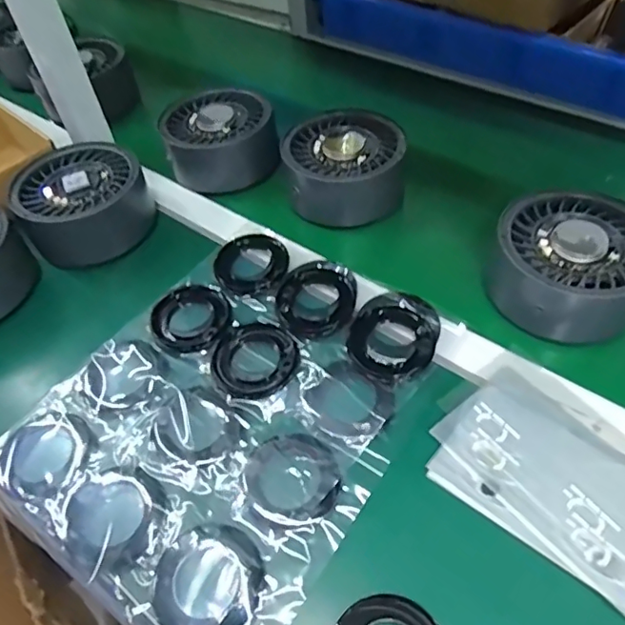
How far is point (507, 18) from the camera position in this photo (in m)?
0.727

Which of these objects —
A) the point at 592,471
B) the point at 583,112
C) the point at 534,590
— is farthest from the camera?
the point at 583,112

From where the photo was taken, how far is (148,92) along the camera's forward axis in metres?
0.827

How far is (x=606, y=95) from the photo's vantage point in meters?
0.722

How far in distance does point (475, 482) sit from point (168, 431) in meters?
0.250

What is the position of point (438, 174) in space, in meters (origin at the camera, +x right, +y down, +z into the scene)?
(0.236, -0.257, 1.001)

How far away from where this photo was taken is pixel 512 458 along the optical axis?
41.4 centimetres

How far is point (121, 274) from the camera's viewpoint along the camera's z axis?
2.040ft

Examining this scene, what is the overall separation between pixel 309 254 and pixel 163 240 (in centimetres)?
19.3

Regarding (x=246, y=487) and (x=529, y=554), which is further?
(x=246, y=487)

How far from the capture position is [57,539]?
40.3 cm

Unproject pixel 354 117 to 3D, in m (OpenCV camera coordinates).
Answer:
(0.049, -0.226, 0.622)

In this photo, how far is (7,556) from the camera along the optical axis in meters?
0.580

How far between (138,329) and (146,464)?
0.469 ft

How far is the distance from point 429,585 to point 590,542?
116 millimetres

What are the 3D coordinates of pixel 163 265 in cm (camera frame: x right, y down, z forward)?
(-18.2, -5.8, 65.5)

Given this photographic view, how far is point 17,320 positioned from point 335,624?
435mm

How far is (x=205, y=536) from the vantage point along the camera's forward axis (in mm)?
395

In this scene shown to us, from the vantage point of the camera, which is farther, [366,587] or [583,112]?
[583,112]

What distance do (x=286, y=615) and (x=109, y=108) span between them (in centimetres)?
68.4

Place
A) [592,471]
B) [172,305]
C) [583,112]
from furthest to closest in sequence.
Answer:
[583,112] > [172,305] > [592,471]

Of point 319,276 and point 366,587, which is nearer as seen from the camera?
point 366,587

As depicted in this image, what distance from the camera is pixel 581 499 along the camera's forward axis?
15.40 inches
